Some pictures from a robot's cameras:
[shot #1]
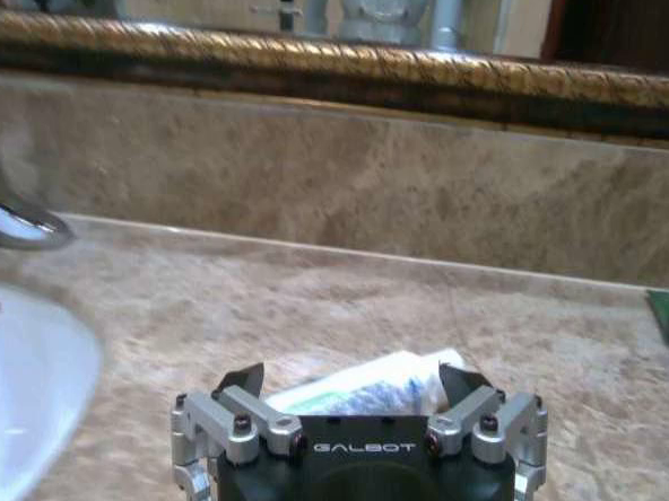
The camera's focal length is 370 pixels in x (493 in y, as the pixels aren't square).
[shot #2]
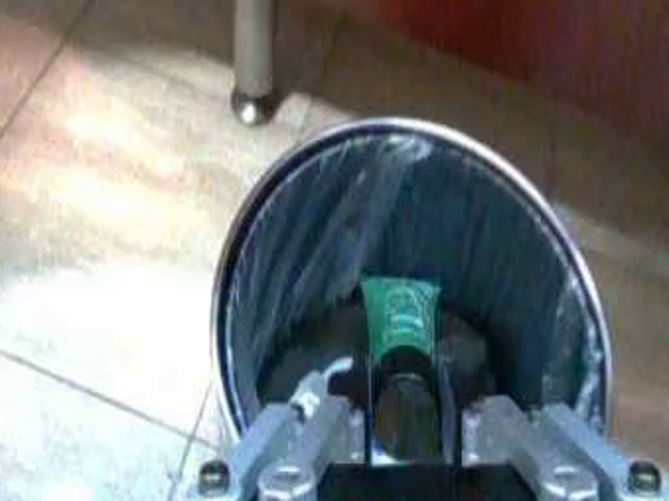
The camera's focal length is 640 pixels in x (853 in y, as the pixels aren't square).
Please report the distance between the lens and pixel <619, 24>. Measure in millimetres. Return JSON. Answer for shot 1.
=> {"answer_mm": 646}
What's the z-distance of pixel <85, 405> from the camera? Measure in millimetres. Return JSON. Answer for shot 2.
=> {"answer_mm": 612}
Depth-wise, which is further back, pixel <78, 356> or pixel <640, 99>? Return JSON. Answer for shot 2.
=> {"answer": "pixel <78, 356>"}
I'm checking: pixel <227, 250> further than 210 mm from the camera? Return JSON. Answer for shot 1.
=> {"answer": true}
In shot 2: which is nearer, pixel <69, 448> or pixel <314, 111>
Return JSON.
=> {"answer": "pixel <69, 448>"}
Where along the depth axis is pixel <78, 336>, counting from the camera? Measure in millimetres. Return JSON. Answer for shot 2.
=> {"answer_mm": 639}
